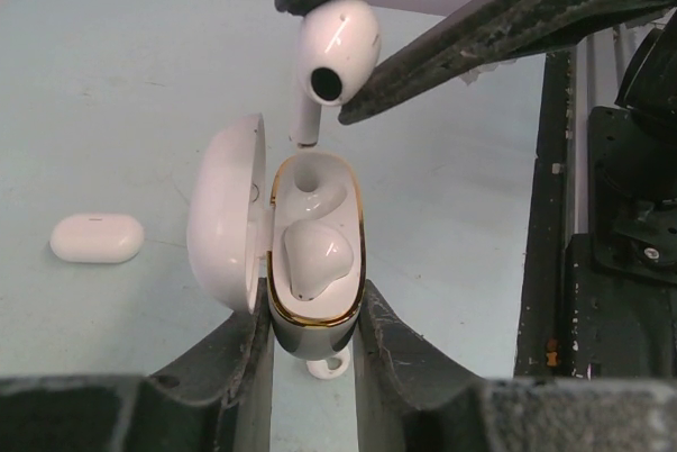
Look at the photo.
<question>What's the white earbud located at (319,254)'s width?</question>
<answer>Approximately 1.5 cm.</answer>
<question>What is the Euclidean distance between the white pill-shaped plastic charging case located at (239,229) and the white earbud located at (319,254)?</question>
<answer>Approximately 1.8 cm.</answer>
